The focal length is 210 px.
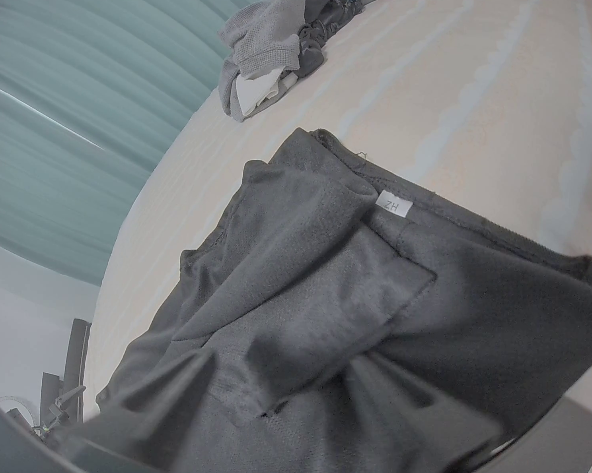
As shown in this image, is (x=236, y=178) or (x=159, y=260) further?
(x=159, y=260)

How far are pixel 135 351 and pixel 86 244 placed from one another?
209.3 cm

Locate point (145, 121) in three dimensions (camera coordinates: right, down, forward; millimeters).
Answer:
(-950, -759, 1017)

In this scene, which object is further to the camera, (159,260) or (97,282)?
(97,282)

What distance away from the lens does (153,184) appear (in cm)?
76.6

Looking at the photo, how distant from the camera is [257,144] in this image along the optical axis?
0.789 feet

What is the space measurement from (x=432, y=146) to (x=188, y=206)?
0.326m

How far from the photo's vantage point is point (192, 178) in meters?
0.359

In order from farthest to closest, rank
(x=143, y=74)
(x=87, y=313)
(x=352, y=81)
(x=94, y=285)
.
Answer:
(x=94, y=285) → (x=87, y=313) → (x=143, y=74) → (x=352, y=81)

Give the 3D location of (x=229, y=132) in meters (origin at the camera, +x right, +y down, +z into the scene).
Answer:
(-0.117, -0.190, 0.337)

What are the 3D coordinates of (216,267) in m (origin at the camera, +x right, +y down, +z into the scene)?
(-0.065, 0.025, 0.158)

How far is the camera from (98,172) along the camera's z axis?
3.512ft

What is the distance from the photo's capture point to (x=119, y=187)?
1.214 meters

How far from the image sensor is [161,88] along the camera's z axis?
92.2 cm

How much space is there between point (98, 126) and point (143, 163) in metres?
0.410

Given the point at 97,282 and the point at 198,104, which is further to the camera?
the point at 97,282

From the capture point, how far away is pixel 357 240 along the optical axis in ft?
0.325

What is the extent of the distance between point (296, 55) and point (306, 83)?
4.3 cm

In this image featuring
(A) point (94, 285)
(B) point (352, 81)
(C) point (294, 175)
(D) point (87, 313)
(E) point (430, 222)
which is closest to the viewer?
(E) point (430, 222)

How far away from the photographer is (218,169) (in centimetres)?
28.7

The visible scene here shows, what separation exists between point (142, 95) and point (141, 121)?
16.5 cm

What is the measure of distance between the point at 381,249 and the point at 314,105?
0.182 meters

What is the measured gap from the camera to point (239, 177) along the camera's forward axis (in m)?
0.232
